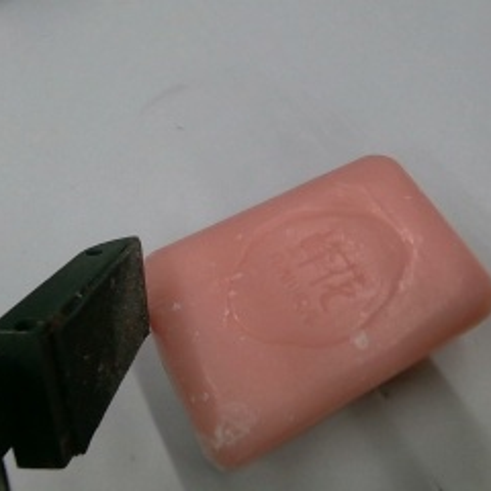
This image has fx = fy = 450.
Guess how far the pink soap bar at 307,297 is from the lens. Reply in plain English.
From the lens, the pink soap bar at 307,297 is about 4.0 inches away.
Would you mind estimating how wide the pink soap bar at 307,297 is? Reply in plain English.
The real-world width of the pink soap bar at 307,297 is close to 2.0 inches.
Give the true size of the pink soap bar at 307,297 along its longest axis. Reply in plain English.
Lengthwise, the pink soap bar at 307,297 comes in at around 3.0 inches.
